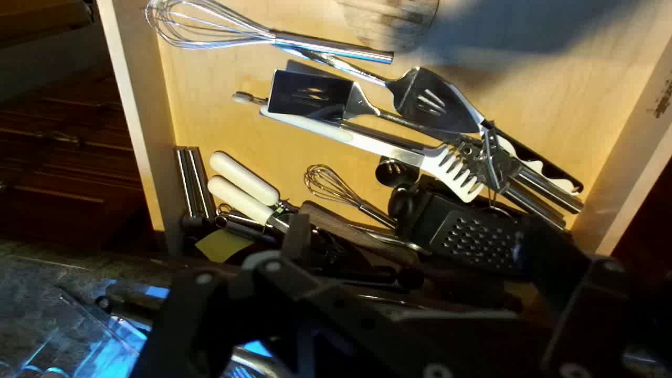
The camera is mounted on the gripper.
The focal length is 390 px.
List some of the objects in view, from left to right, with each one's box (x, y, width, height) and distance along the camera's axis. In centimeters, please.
wooden drawer: [99, 0, 573, 255], 42.8 cm
large metal whisk: [145, 0, 248, 64], 45.6 cm
metal tongs: [175, 146, 41, 78], 59.5 cm
yellow paper: [195, 229, 59, 34], 57.9 cm
metal turner spatula: [268, 70, 185, 70], 47.0 cm
small metal whisk: [304, 164, 93, 65], 54.8 cm
black grater: [388, 180, 134, 98], 51.5 cm

